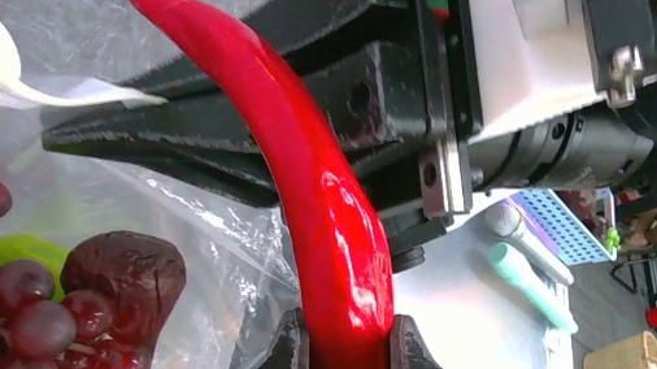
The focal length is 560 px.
* **the long red chili pepper near [330, 221] fingertip range (cm):** 3.9
